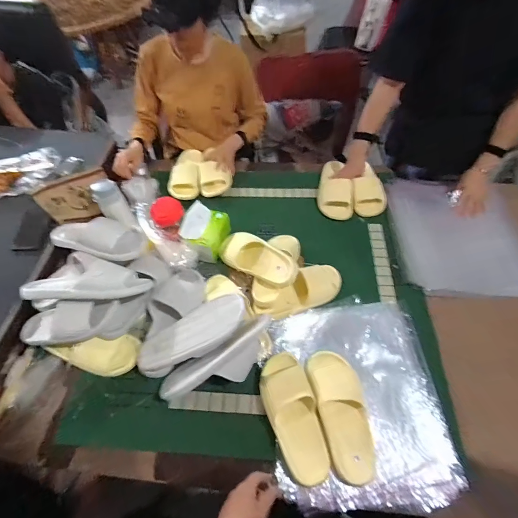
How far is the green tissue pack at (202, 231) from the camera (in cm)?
90.4
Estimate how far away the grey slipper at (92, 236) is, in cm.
81.3
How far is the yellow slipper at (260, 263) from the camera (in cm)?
86.2
